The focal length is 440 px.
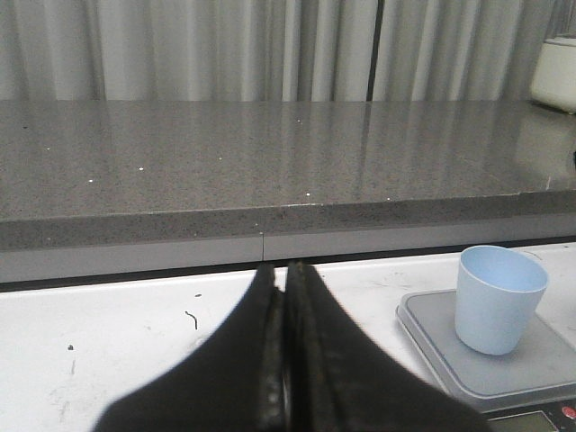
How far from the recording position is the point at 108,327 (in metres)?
0.491

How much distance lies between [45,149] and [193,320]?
0.426 metres

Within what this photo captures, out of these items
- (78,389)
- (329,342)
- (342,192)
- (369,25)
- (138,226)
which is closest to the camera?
(329,342)

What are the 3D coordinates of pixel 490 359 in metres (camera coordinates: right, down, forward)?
(0.189, 0.153, 0.417)

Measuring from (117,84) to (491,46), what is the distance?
1004 millimetres

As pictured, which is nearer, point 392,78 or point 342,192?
point 342,192

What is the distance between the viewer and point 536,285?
39.6 cm

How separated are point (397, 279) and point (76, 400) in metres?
0.398

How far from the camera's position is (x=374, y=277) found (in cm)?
60.0

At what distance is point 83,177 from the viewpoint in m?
0.629

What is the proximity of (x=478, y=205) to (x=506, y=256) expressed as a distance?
0.694 feet

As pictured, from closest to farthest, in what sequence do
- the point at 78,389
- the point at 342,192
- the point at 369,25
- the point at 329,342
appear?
1. the point at 329,342
2. the point at 78,389
3. the point at 342,192
4. the point at 369,25

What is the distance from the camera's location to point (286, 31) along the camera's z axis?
1.098 meters

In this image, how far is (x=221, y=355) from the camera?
0.237 ft

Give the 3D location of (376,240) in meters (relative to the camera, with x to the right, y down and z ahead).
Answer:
(0.126, 0.064, 0.633)

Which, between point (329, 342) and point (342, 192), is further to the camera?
point (342, 192)

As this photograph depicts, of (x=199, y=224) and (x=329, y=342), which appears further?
(x=199, y=224)

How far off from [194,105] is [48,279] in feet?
2.025

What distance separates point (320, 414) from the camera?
0.062 meters

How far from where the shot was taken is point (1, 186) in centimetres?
59.2

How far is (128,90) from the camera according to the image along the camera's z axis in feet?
3.536

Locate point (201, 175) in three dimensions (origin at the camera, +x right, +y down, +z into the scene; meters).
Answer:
(-0.131, -0.031, 0.658)
